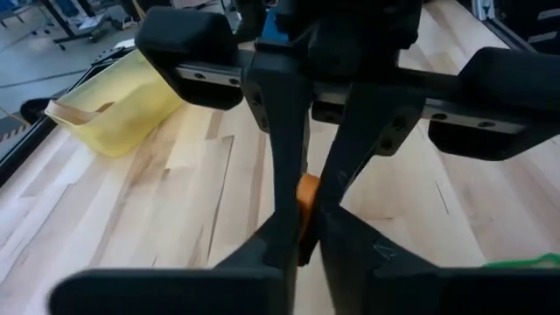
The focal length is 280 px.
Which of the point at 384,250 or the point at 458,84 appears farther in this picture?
the point at 458,84

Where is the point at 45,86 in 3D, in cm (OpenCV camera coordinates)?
(-259.1, -81.0, 306.8)

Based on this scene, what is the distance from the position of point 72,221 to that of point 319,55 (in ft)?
1.165

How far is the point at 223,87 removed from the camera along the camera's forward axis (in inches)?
6.80

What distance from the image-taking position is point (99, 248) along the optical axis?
292 mm

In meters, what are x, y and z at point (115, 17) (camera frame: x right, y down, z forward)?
(-2.441, -2.086, 4.087)

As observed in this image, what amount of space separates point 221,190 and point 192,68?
0.185m

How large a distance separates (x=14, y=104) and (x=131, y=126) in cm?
364.1

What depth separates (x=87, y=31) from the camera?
12.654ft

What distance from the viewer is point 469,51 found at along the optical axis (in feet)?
1.248

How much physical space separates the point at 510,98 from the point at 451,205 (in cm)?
15.7

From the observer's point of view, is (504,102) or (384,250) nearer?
(384,250)

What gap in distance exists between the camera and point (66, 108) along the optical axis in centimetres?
40.9

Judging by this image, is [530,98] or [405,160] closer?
[530,98]

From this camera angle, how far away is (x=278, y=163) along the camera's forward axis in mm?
120

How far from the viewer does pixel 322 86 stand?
5.32 inches

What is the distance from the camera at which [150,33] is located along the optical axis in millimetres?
129

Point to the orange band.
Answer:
[307,194]
